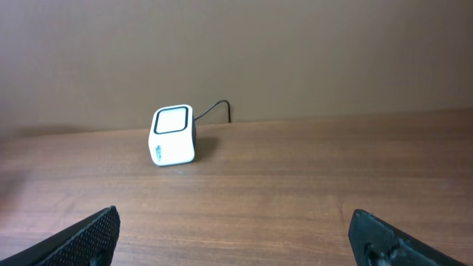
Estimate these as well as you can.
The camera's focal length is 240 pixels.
For alignment with the white barcode scanner, the direction of travel is left.
